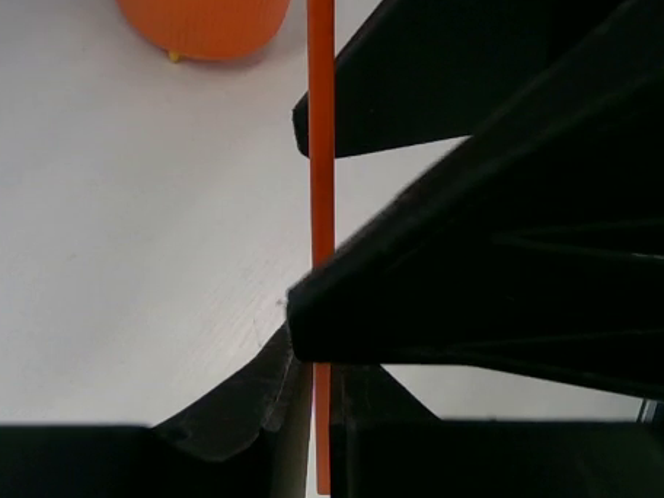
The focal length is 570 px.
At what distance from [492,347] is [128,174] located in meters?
0.390

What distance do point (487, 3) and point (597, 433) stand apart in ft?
0.372

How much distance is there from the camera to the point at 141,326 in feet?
1.256

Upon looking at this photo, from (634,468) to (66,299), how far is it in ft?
1.299

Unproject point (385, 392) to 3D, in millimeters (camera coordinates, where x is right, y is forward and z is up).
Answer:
(9, 92, -23)

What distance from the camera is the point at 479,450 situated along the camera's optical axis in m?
0.032

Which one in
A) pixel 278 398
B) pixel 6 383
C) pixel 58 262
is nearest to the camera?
pixel 278 398

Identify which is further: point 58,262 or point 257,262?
point 257,262

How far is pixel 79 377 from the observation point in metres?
0.360

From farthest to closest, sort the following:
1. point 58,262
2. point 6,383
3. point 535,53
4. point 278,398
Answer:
point 58,262
point 6,383
point 535,53
point 278,398

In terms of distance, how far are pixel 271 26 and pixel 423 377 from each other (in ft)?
1.010

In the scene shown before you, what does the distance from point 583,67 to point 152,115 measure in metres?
0.432

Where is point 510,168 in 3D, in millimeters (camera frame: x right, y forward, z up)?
(20, 65, 9)

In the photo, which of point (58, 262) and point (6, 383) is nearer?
point (6, 383)

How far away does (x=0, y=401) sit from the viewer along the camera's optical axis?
13.49 inches

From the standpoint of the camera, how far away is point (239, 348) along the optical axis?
1.296 ft

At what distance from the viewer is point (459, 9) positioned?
12.5 cm

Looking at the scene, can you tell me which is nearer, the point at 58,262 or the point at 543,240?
the point at 543,240

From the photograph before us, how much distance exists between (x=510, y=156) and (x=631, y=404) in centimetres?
48.2

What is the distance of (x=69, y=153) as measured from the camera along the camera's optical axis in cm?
41.8

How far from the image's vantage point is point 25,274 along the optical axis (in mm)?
376

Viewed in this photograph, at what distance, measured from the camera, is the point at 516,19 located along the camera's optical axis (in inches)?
5.00

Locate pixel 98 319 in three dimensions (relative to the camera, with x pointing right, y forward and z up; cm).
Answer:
(-15.5, 37.7, -4.7)
